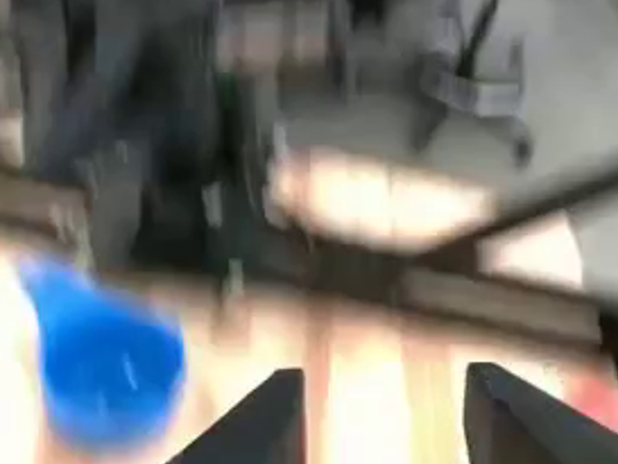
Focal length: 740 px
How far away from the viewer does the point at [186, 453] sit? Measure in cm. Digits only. 7.4
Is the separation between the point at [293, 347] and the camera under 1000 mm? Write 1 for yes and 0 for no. 1
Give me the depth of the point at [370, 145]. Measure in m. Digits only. 2.122
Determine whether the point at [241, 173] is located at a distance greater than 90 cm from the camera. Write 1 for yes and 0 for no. 0
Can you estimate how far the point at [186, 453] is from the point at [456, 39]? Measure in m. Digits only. 2.716
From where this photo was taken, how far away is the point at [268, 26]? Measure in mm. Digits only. 292
